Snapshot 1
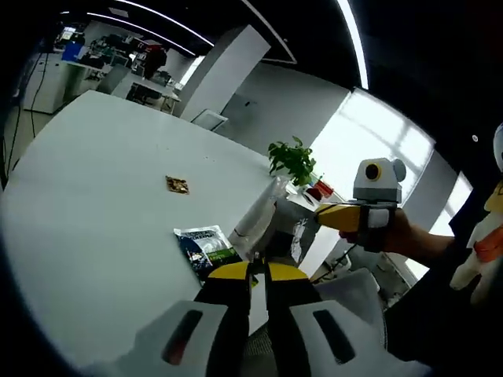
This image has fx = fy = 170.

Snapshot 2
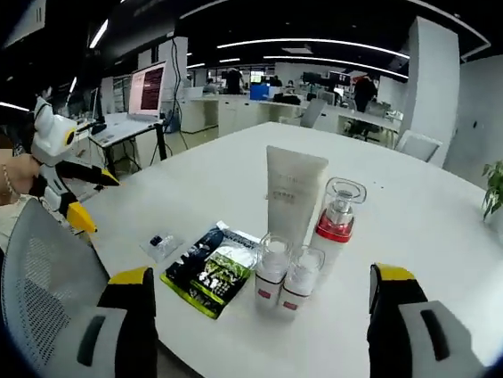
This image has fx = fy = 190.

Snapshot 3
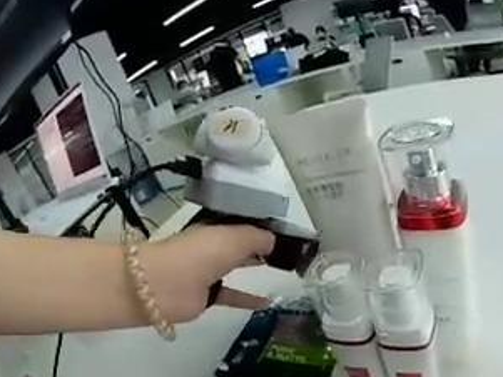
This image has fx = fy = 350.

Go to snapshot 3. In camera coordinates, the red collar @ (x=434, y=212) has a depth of 16.0 centimeters.
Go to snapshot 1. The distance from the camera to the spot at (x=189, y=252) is 26.2 centimeters.
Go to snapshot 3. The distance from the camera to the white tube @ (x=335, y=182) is 19.6 centimeters.
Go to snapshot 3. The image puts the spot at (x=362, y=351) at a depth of 16.5 centimeters.
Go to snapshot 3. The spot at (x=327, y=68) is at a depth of 255.8 centimeters.
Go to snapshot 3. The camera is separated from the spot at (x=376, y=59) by 204.0 centimeters.
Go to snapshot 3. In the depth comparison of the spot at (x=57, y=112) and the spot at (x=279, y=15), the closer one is the spot at (x=57, y=112).
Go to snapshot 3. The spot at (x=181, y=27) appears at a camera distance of 558.5 centimeters.
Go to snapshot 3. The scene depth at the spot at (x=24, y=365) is 48.6 centimeters.
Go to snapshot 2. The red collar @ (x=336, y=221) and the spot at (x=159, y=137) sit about 89.1 centimeters from each other.
